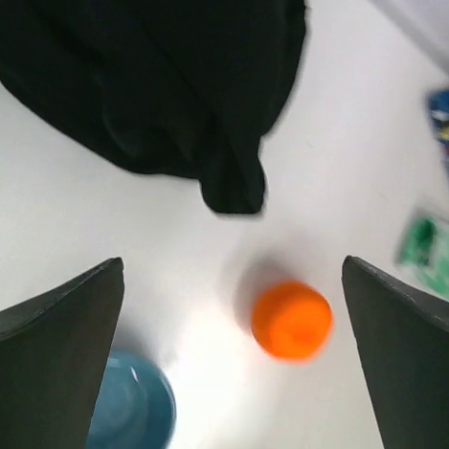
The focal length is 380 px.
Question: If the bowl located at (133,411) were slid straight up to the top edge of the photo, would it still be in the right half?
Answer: No

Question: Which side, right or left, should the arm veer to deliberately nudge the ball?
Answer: Right

